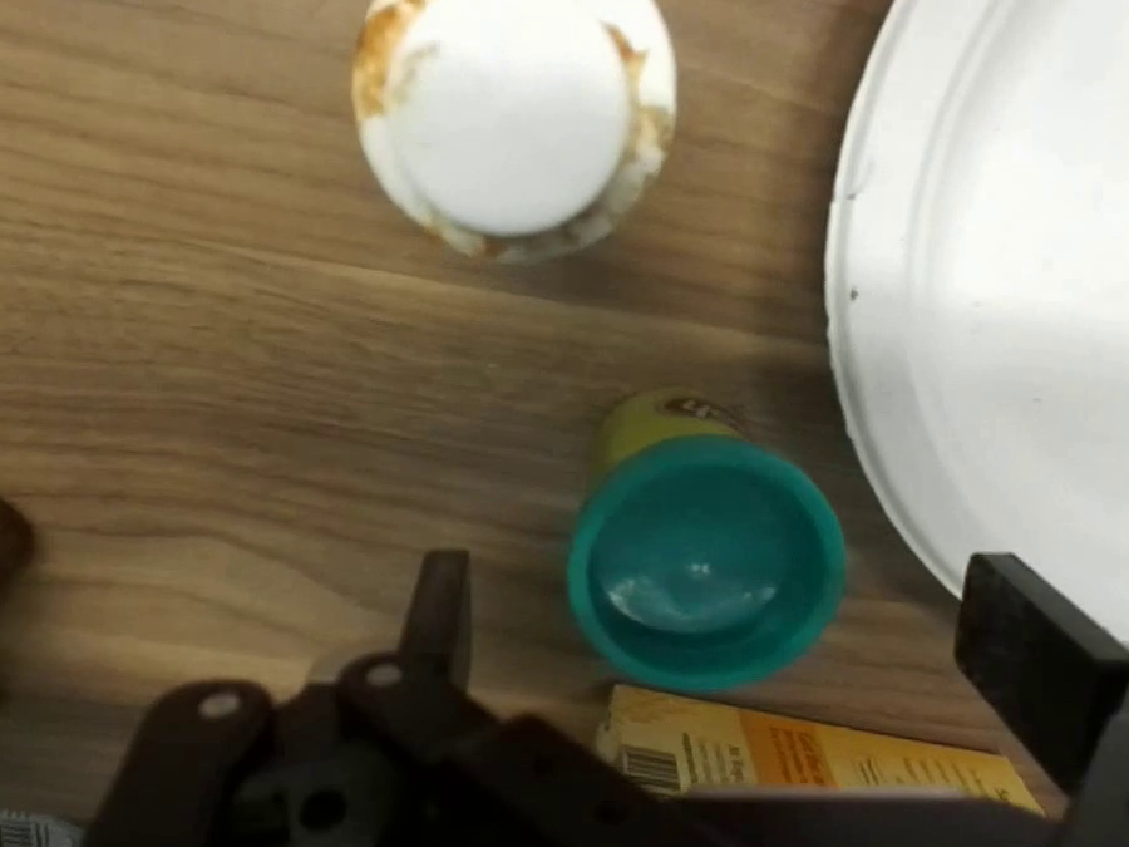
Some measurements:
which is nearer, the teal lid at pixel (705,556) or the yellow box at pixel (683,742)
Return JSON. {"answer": "teal lid"}
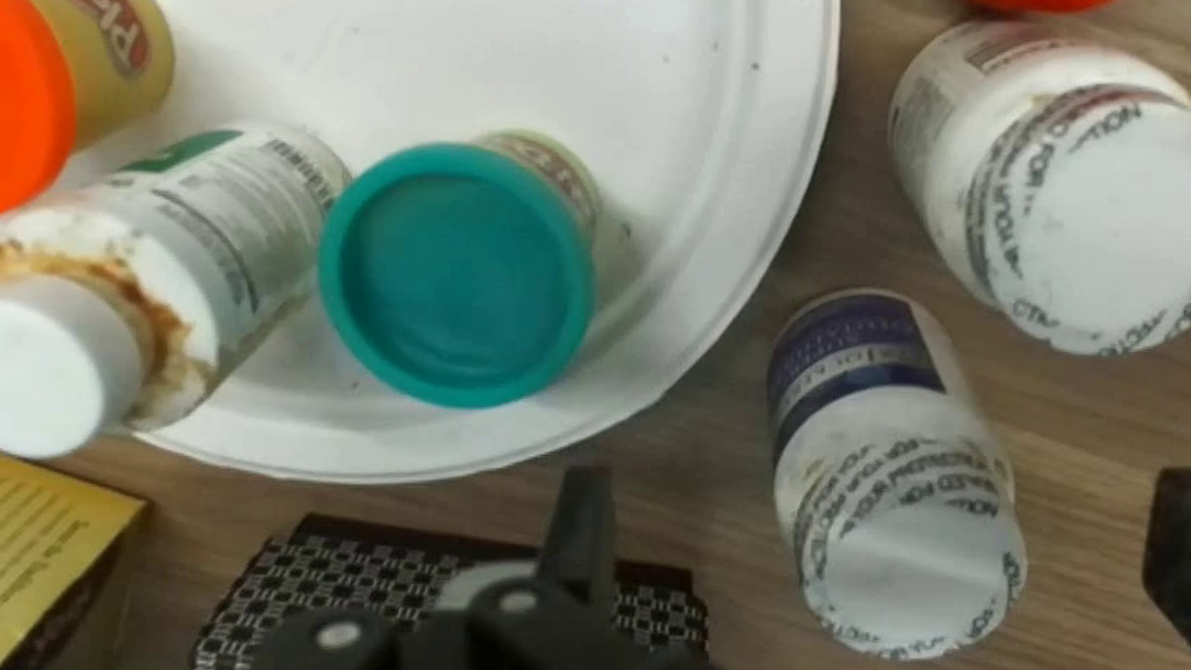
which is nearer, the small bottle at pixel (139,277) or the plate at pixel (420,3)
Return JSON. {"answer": "small bottle"}
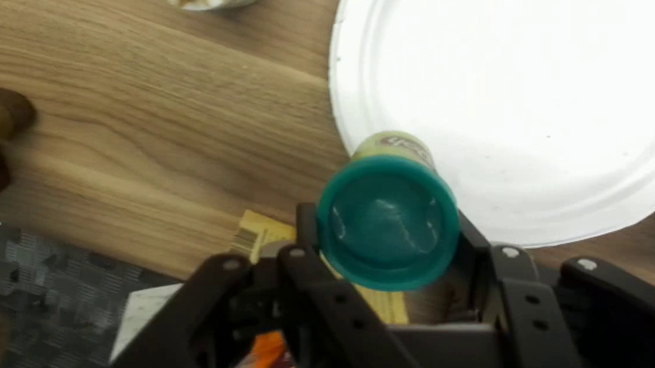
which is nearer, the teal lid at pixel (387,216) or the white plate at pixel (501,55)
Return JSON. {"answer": "teal lid"}
